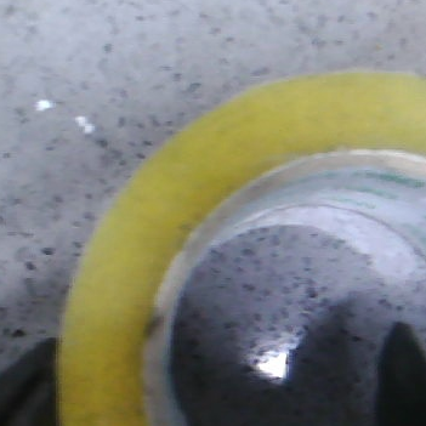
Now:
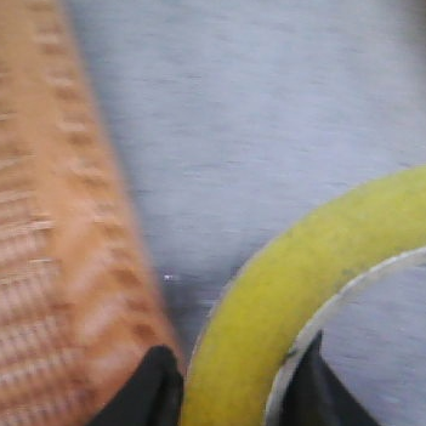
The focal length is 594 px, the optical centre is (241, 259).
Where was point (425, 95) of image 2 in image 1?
out of view
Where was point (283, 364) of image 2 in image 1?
moved
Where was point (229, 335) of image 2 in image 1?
moved
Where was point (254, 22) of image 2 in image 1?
out of view
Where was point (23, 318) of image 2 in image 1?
out of view
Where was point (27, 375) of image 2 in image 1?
out of view
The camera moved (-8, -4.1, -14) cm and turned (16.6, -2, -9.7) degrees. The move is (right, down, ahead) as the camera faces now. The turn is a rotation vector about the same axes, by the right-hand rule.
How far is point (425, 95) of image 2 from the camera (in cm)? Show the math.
Same point in image 1: out of view, so can't triangulate
Estimated depth: about 35.1 cm
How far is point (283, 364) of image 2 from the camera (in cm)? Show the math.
Same point in image 1: it moved, so can't triangulate
Estimated depth: about 10.0 cm
